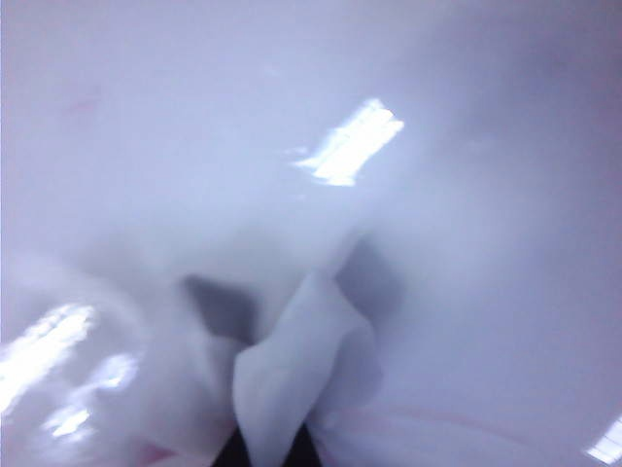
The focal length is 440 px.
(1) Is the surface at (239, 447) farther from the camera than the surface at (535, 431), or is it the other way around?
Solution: the surface at (535, 431)
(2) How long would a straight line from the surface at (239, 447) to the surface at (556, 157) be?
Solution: around 8.9 cm
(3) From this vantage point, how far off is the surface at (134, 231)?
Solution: around 10.0 cm
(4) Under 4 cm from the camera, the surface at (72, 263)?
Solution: no
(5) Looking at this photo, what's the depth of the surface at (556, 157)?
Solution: around 9.9 cm
